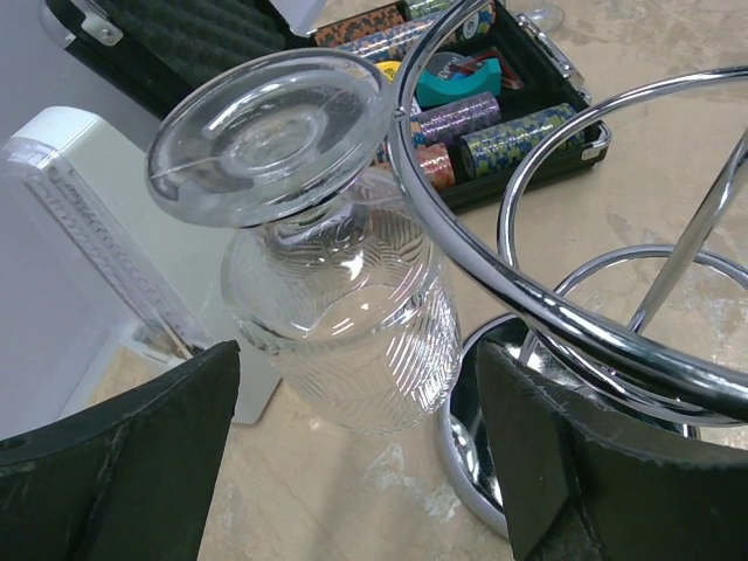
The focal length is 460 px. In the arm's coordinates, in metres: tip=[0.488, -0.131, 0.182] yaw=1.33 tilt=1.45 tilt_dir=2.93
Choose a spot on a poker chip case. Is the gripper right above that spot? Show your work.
Poker chip case: pixel (157, 49)
Going straight down, the gripper lands at: (432, 468)
Offset right in the image ≈ -0.105 m
Offset up in the image ≈ 0.178 m
Image right, in the arm's axes = (cos(yaw), sin(yaw)) = (cos(1.33), sin(1.33)) = (0.238, 0.971)
Image up, in the arm's axes = (-sin(yaw), cos(yaw)) = (-0.971, 0.238)
Move = offset right · image right + offset up · image up = -0.105 · (0.238, 0.971) + 0.178 · (-0.971, 0.238) = (-0.198, -0.060) m
Goal = tip + move = (0.488, -0.131) + (-0.198, -0.060) = (0.290, -0.191) m
Length of the move = √((-0.198)² + (-0.060)²) = 0.207 m
Lined up (within 0.02 m)? 0.207 ≥ 0.02, so no
